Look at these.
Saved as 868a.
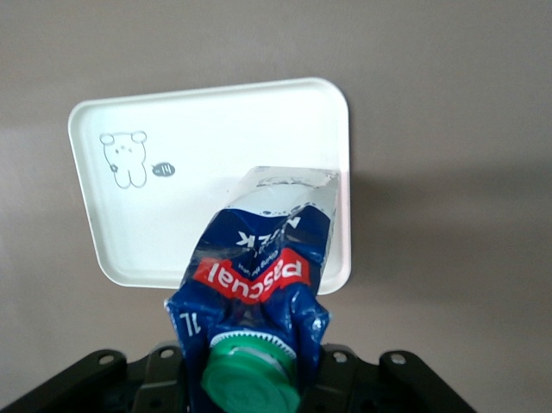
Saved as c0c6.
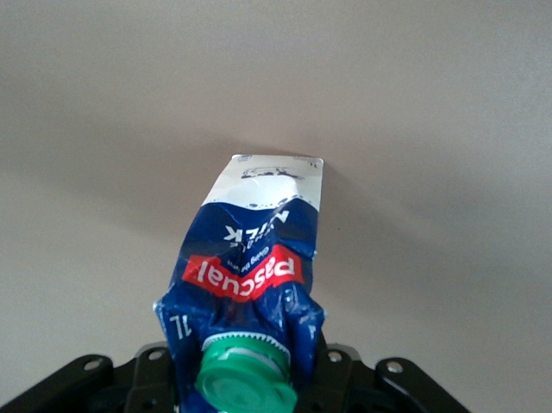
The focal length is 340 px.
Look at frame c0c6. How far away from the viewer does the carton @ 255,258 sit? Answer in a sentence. Measured from the camera, the carton @ 255,258 is 13.6 centimeters away.
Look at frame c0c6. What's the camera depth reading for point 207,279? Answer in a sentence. The depth of point 207,279 is 12.4 centimeters.
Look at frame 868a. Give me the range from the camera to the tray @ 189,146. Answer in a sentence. From the lens, the tray @ 189,146 is about 36.1 centimeters away.
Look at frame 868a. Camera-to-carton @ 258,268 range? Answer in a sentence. The carton @ 258,268 sits 13.7 centimeters from the camera.
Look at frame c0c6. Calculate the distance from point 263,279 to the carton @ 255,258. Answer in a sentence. The carton @ 255,258 lies at a distance from point 263,279 of about 1.6 centimeters.
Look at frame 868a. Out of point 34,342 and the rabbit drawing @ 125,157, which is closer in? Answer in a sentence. Of the rabbit drawing @ 125,157 and point 34,342, the one nearer the lens is the rabbit drawing @ 125,157.
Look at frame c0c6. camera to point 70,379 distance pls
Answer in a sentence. Point 70,379 appears at a camera distance of 10.2 centimeters.
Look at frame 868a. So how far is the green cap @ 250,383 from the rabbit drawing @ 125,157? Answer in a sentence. As the crow flies, the green cap @ 250,383 to the rabbit drawing @ 125,157 is 34.2 centimeters.
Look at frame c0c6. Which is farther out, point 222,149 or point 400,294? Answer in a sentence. Out of point 222,149 and point 400,294, the one further from the camera is point 400,294.
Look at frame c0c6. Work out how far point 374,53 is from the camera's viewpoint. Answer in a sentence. Point 374,53 sits 23.5 centimeters from the camera.
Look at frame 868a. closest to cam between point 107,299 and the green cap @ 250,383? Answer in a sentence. From the camera's viewpoint, the closer of point 107,299 and the green cap @ 250,383 is the green cap @ 250,383.
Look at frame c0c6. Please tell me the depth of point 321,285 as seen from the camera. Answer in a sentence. The distance between the lens and point 321,285 is 32.3 centimeters.
